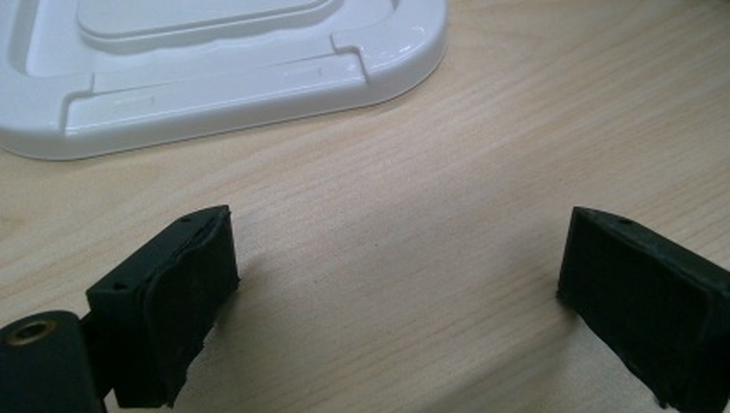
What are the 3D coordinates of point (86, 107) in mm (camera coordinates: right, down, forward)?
(-87, -31, 116)

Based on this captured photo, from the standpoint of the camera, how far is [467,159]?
120 millimetres

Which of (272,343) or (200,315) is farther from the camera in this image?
(272,343)

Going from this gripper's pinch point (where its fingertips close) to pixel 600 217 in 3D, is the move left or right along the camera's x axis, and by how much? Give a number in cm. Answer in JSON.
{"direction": "right", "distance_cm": 4.0}

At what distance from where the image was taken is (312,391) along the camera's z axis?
90 millimetres

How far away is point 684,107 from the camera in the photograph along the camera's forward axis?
12.9 cm

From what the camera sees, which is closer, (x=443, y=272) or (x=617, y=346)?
(x=617, y=346)

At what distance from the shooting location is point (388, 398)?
0.09 metres

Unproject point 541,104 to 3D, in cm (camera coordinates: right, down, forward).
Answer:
(6.2, -3.6, 13.0)

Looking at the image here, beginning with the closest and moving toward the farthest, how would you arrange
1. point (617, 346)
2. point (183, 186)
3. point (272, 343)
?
point (617, 346) < point (272, 343) < point (183, 186)

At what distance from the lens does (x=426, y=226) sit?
0.11 meters

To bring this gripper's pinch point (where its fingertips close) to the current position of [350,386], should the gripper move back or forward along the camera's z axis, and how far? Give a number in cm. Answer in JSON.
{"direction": "back", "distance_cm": 2.3}

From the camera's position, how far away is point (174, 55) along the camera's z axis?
5.14 inches

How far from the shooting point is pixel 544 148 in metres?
0.12

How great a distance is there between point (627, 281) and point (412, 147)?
2.78 inches

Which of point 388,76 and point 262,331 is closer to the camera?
point 262,331

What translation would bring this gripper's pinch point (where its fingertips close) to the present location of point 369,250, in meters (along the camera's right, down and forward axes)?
(-0.008, 0.005, -0.007)

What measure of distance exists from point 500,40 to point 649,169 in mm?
70

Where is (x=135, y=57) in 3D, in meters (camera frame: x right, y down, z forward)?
(-0.081, -0.053, 0.131)

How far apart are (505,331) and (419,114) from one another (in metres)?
0.07

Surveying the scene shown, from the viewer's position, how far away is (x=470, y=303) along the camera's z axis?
99 millimetres

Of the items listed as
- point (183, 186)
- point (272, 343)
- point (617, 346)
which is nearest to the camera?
point (617, 346)

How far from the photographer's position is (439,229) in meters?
0.11

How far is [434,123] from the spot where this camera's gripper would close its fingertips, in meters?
0.04

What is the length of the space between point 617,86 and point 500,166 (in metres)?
0.06

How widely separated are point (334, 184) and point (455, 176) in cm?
3.8

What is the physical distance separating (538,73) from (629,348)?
0.10 m
